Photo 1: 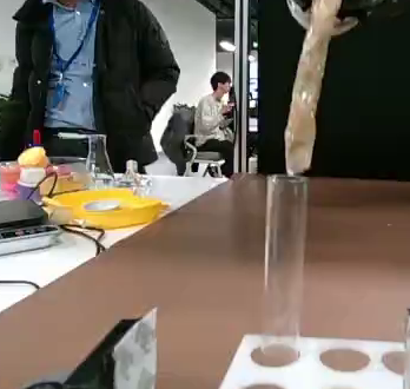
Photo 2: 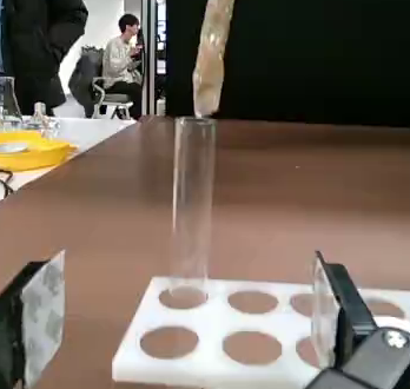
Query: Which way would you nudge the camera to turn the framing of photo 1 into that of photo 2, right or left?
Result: right
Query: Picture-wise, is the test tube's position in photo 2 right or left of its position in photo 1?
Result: left
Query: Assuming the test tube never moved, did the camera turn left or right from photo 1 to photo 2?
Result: right
